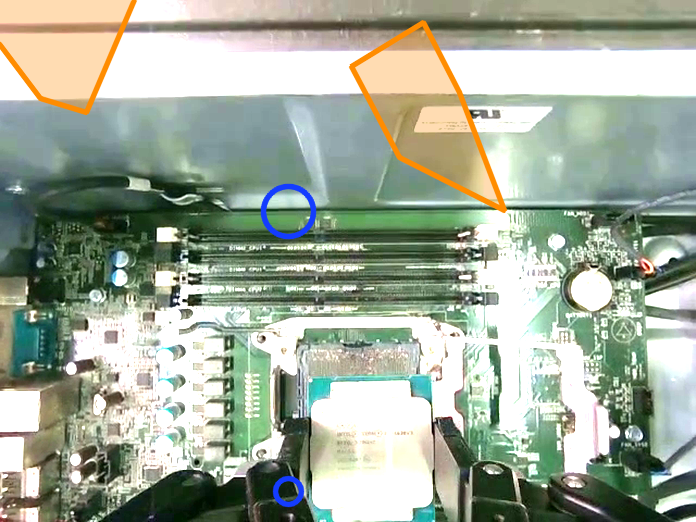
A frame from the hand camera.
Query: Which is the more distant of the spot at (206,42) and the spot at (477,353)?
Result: the spot at (477,353)
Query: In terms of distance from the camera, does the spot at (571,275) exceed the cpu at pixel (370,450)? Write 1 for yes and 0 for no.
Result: 1
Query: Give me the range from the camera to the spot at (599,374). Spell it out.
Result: twenty-one centimetres
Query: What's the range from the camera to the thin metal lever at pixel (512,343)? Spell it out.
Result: twenty-one centimetres
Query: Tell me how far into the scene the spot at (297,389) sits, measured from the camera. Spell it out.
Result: twenty-one centimetres
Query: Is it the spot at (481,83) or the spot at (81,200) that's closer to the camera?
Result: the spot at (481,83)
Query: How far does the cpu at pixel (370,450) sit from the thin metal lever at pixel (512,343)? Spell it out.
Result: ten centimetres
